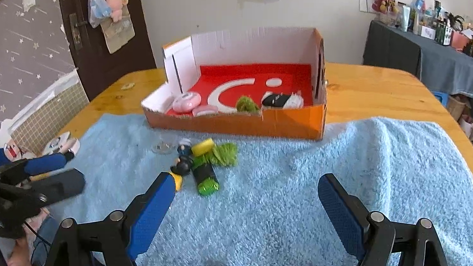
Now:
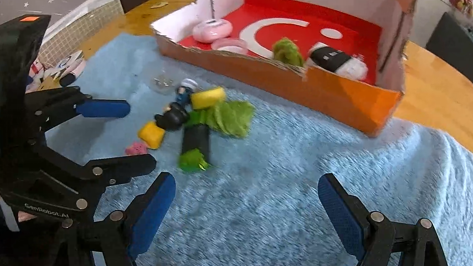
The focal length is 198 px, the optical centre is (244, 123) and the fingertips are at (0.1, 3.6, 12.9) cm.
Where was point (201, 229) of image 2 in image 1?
[228, 225]
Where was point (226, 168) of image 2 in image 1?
[230, 185]
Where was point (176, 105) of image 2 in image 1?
[183, 157]
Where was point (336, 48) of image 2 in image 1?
[279, 92]
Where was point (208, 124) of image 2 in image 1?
[210, 161]
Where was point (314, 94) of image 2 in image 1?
[271, 126]
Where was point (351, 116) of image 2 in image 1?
[300, 131]
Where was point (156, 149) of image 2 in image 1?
[179, 190]
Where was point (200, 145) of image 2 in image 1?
[210, 175]
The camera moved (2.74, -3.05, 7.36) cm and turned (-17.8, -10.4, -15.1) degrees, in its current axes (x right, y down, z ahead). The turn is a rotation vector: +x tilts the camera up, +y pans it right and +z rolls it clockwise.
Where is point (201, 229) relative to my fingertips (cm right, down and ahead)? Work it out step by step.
In image 1: (228, 225)
Lens distortion: large, but it mostly cancels out here
Without the rotation = (228, 225) rotated by (17.8, 10.4, 15.1) degrees = (248, 154)
Parallax in y = 154 - 229 = -75 px
Pixels from centre = 154 - 123 = 31 px
Depth = (focal length · move down - pixels from centre · move ahead) / parallax = (198 · (-3.05) - 31 · 7.36) / (-75) = (-603.9 - 228.16) / (-75) = -832.06 / (-75) = 11.1 cm
Right of the camera ≈ -2.7 cm
Down from the camera ≈ 6.7 cm
From the fingertips = (right, down, depth) - fingertips = (-2.7, 6.7, 11.1) - (0.1, 3.6, 12.9) = (-2.8, 3.1, -1.8) cm
Between the fingers? no
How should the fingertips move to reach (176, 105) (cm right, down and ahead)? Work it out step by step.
In image 1: (183, 157)
Lens distortion: small
Without the rotation = (183, 157) rotated by (17.8, 10.4, 15.1) degrees = (222, 83)
Parallax in x = 222 - 176 = 46 px
Pixels from centre = 222 - 244 = -22 px
Depth = (focal length · move right - pixels from centre · move ahead) / parallax = (198 · 2.74 - (-22) · 7.36) / 46 = (542.52 - (-161.92)) / 46 = 704.44 / 46 = 15.3 cm
Right of the camera ≈ -5.5 cm
Down from the camera ≈ -1.4 cm
From the fingertips = (right, down, depth) - fingertips = (-5.5, -1.4, 15.3) - (0.1, 3.6, 12.9) = (-5.6, -5.0, 2.4) cm
Between the fingers? no
